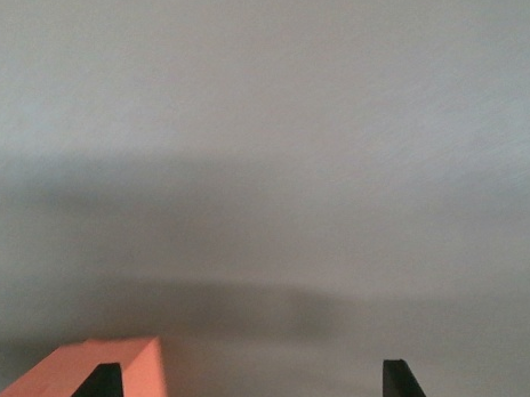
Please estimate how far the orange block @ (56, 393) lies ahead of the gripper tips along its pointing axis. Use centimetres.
5.3 cm.
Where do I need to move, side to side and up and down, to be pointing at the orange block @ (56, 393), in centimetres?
10.2 cm to the left, 4.0 cm down.
